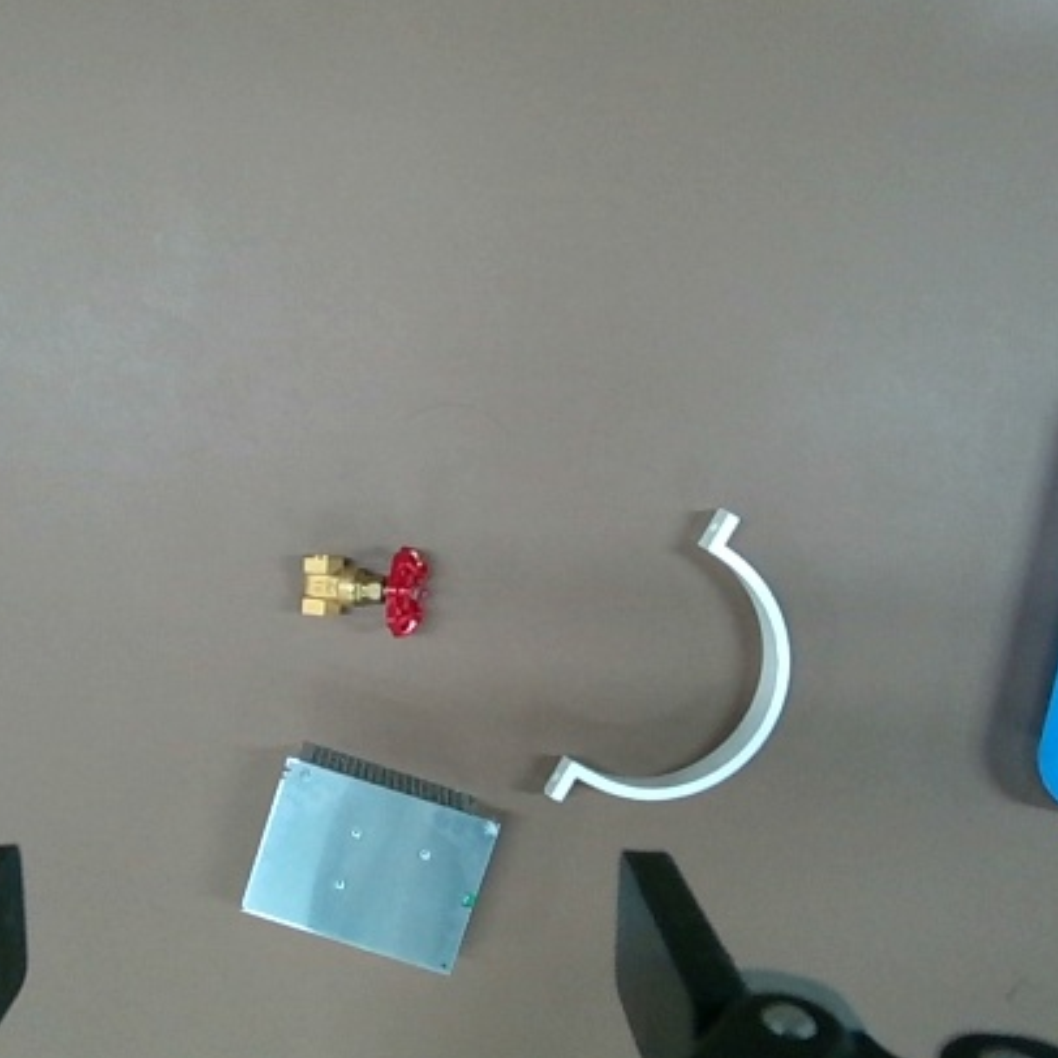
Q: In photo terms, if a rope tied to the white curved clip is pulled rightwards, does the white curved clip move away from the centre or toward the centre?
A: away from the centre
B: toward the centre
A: A
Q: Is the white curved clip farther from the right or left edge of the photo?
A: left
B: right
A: A
